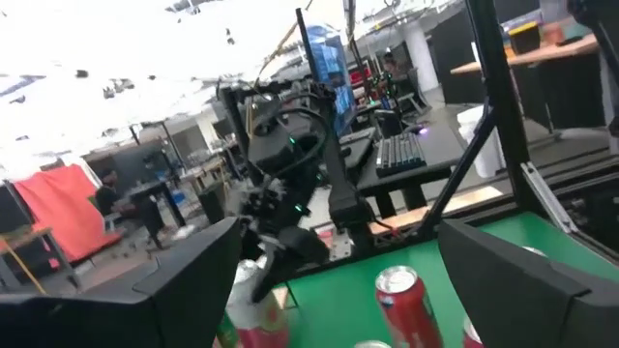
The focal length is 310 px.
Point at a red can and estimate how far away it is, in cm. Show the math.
Pixel: (402, 299)
Endpoints: (386, 317), (430, 302)
Apparent size = √((430 - 386)² + (317 - 302)²) = 46 px
Physical size ≈ 5.8 cm
Distance = focal length × physical size / apparent size = 310 × 5.8 / 46 = 39.1 cm
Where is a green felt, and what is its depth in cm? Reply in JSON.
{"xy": [336, 320], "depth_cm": 56.3}
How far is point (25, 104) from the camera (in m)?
4.194
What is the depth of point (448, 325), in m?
0.461
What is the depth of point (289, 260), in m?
0.401
